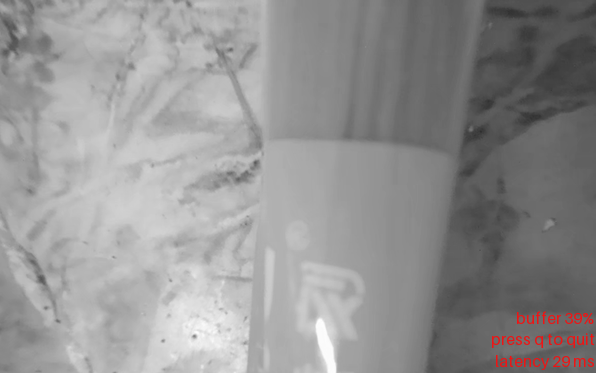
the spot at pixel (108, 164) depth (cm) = 12.3
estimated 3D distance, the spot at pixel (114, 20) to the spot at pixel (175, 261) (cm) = 7.7
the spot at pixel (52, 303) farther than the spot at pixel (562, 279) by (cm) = 2.8
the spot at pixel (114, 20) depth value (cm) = 12.4
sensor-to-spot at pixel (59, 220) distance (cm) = 12.6
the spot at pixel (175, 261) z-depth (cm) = 11.8
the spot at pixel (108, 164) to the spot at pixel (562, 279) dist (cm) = 15.2
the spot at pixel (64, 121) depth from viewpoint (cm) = 12.6
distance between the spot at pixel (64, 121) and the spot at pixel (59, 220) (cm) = 3.2
